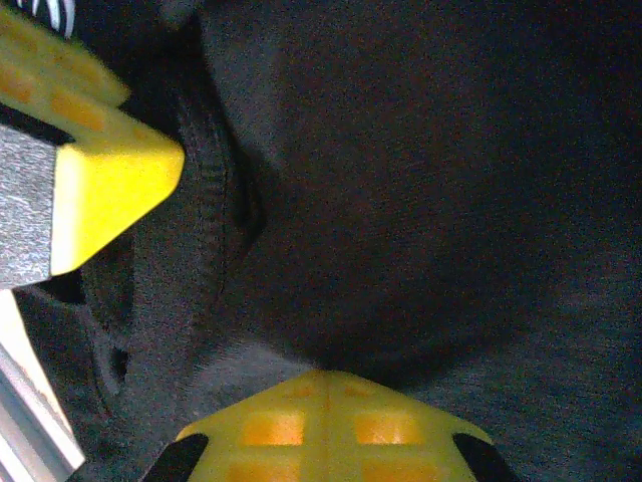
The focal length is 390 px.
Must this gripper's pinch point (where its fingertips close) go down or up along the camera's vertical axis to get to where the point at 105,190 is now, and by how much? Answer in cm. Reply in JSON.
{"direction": "up", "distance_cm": 4.6}

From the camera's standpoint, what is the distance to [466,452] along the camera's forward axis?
0.058 metres

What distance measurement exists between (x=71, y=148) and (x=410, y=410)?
7.6cm

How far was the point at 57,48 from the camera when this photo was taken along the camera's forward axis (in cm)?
9.0

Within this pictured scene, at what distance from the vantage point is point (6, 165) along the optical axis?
6.4cm

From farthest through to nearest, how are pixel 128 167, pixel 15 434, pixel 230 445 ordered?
pixel 15 434, pixel 128 167, pixel 230 445

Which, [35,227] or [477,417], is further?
[477,417]

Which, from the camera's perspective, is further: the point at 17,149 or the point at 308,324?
the point at 308,324

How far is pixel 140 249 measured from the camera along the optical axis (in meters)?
0.116

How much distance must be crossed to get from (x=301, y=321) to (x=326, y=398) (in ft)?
0.092

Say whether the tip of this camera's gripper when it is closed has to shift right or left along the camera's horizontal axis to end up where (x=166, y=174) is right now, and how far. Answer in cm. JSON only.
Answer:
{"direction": "left", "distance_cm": 3.9}

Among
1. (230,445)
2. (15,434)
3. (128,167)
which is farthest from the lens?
(15,434)

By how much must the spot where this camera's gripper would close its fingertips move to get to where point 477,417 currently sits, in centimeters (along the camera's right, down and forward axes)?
(3.6, 0.7, 0.1)

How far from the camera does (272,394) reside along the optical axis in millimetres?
78

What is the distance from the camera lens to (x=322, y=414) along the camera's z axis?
70 millimetres

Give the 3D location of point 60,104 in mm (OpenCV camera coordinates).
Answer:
(-51, -27, 75)

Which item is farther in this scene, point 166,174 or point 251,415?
point 166,174

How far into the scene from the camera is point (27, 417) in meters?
0.207

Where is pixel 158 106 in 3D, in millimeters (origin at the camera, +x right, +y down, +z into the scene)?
(-41, -35, 98)

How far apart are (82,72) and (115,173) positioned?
1.22 inches

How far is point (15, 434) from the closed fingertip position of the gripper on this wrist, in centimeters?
21.3

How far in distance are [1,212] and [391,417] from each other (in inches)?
3.09

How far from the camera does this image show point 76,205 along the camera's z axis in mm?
74

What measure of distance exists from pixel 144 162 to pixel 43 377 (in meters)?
0.181

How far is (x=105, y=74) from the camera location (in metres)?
0.097

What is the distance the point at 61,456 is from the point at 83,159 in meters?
0.200

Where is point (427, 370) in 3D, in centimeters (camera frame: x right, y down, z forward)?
(2.6, 3.0, 9.5)
